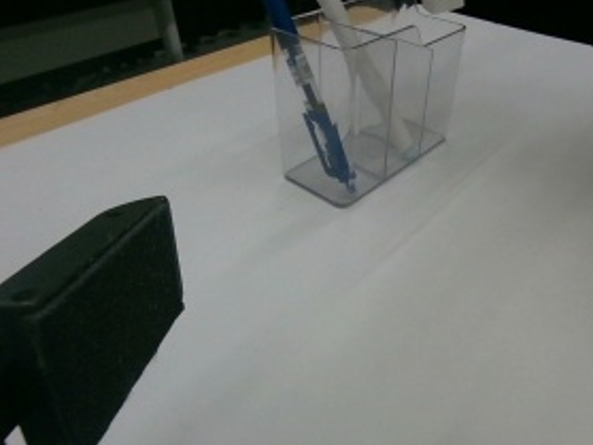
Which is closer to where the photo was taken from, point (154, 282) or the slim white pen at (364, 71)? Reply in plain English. Looks like point (154, 282).
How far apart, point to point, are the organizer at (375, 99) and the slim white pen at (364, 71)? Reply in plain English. About 2.3 centimeters.
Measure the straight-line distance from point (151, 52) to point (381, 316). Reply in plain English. Estimated: 224.3 centimeters.
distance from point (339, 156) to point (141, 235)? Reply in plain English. roughly 21.4 centimeters
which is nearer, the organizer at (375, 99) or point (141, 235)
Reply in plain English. Point (141, 235) is in front.
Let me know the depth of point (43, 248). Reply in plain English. About 29.0 centimeters from the camera.
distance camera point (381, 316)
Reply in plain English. It's 23.0 centimeters away.
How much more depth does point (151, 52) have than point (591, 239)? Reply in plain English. The gap is 194.6 centimeters.
